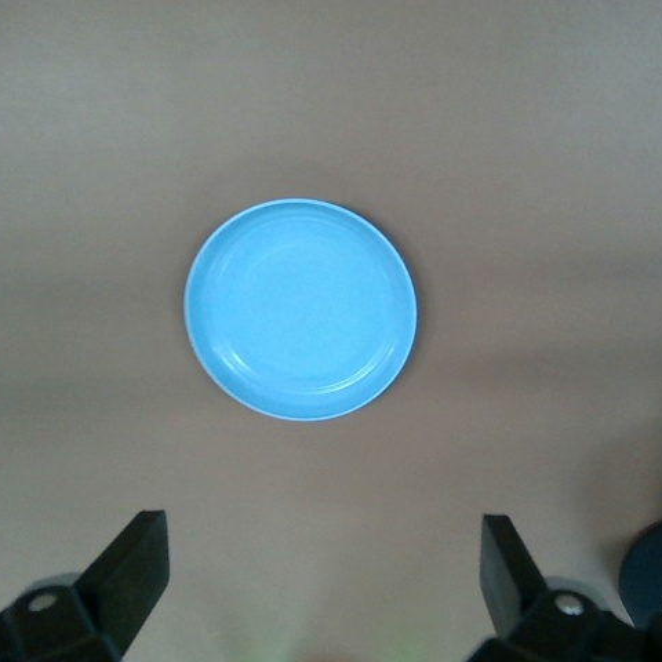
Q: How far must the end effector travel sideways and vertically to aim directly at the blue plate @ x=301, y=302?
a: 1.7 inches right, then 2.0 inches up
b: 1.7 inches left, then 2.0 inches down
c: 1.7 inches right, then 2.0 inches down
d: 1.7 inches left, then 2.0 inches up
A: d
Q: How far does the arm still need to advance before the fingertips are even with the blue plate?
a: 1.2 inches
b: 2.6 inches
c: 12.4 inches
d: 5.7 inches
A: c
